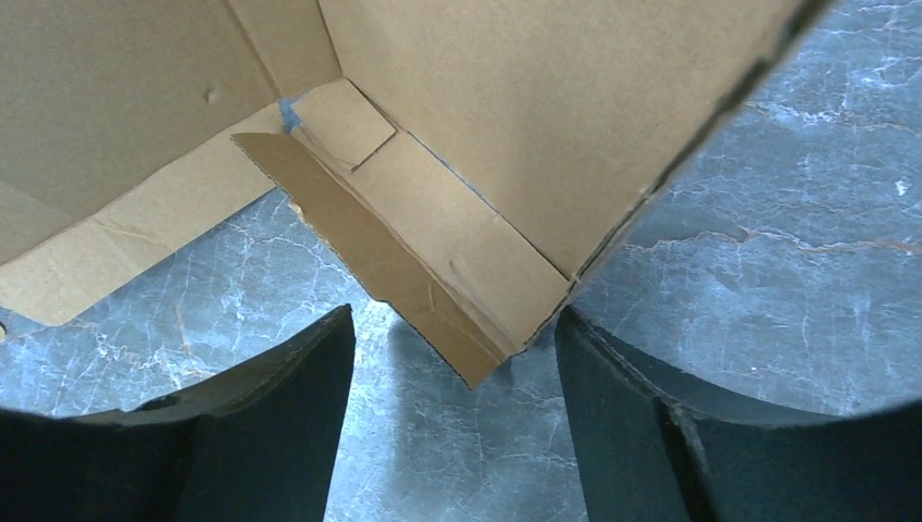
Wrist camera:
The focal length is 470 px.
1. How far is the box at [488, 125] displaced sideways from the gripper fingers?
Right: 1.0 centimetres
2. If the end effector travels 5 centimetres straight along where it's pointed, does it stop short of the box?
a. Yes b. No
b
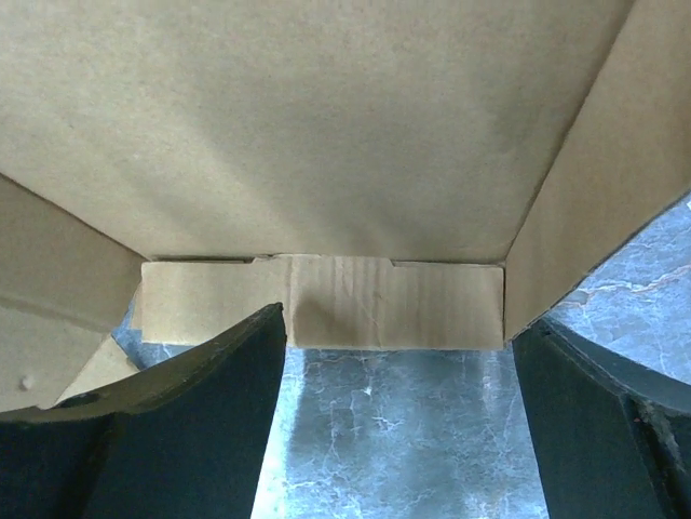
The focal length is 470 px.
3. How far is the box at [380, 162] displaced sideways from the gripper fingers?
Left: 0.3 centimetres
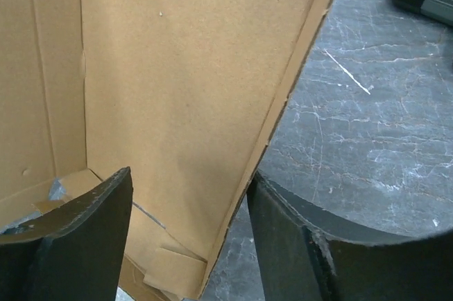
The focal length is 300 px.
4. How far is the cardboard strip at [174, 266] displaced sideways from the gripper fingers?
Left: 1.0 centimetres
